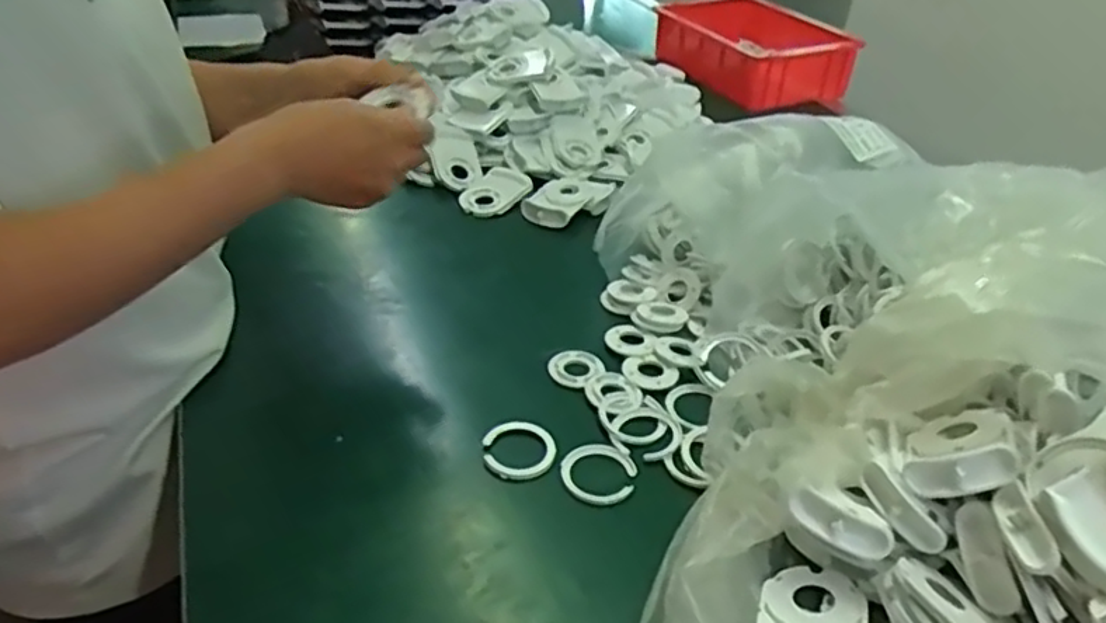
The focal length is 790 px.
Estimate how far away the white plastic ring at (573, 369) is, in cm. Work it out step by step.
Endpoints: (546, 369), (605, 369)
True size ~ 4.8 cm
Size in pixels = 605 - 546 = 59 px
Depth = focal length * true size / size in pixels = 790 * 4.8 / 59 = 64.3 cm
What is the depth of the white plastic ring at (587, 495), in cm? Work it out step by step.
Endpoints: (559, 473), (637, 473)
True size ~ 5.3 cm
Size in pixels = 637 - 559 = 78 px
Depth = focal length * true size / size in pixels = 790 * 5.3 / 78 = 53.7 cm
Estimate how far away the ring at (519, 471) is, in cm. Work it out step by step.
Endpoints: (482, 448), (557, 448)
True size ~ 5.3 cm
Size in pixels = 557 - 482 = 75 px
Depth = focal length * true size / size in pixels = 790 * 5.3 / 75 = 55.8 cm
